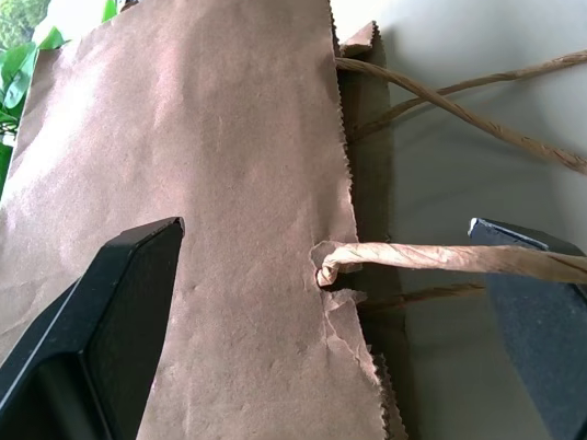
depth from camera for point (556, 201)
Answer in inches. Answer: Approximately 4.8 inches.
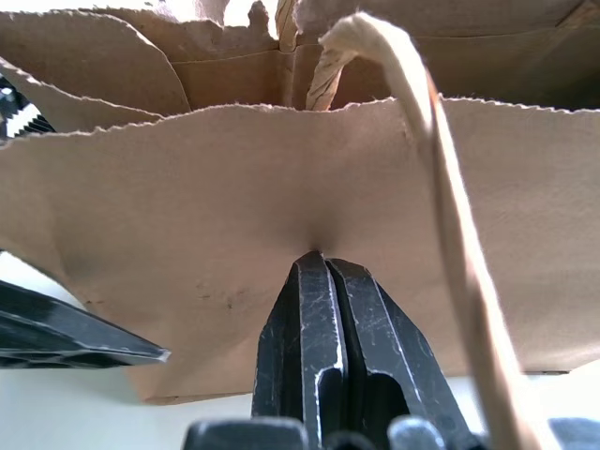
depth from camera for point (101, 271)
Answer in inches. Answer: Approximately 4.1 inches.
